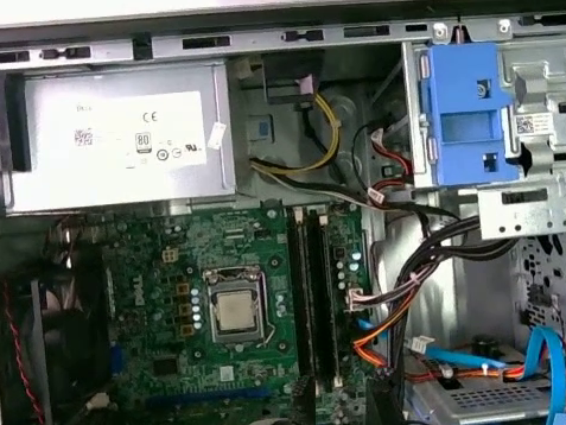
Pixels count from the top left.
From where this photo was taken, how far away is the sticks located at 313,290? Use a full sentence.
The camera sees the sticks located at 313,290 at a depth of 0.416 m.
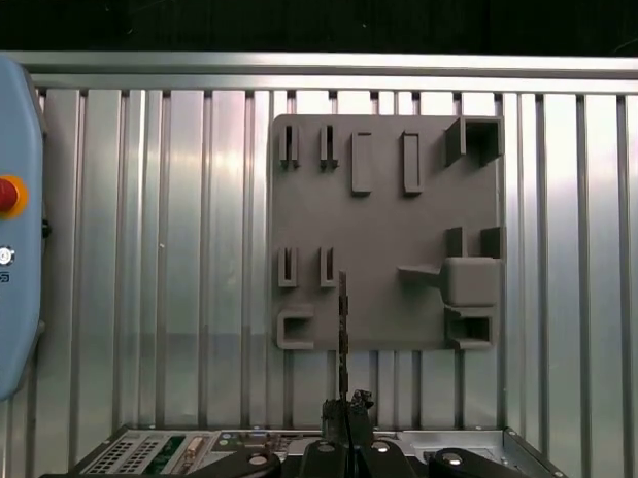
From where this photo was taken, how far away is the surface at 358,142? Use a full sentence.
The camera sees the surface at 358,142 at a depth of 0.371 m.
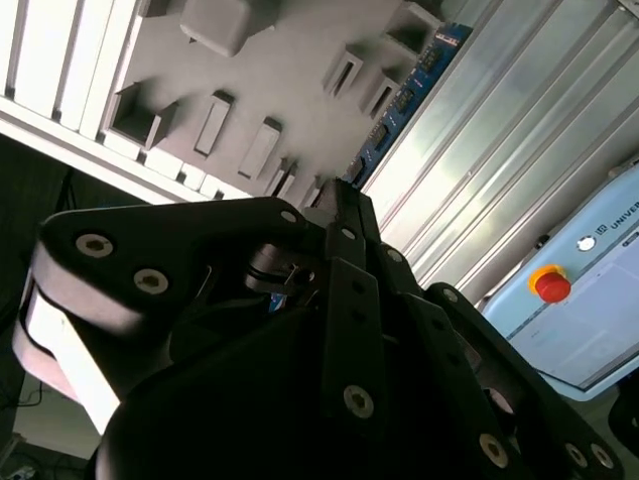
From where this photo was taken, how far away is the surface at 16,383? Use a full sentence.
The camera sees the surface at 16,383 at a depth of 1.703 m.
